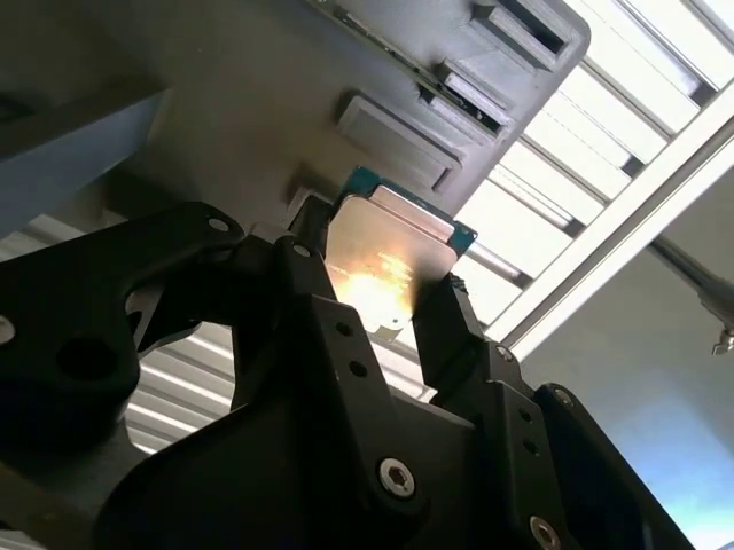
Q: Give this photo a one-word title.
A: Gripping
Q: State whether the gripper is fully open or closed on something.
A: Closed on an object
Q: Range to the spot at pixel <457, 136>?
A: Maybe 208 millimeters.
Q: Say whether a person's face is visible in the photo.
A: No, no face is visible.
